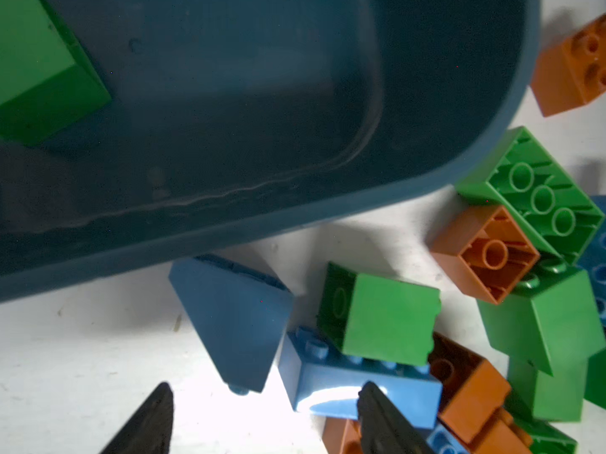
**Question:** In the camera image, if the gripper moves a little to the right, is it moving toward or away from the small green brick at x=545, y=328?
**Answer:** toward

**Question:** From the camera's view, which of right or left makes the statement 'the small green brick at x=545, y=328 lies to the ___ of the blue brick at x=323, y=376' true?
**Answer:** right

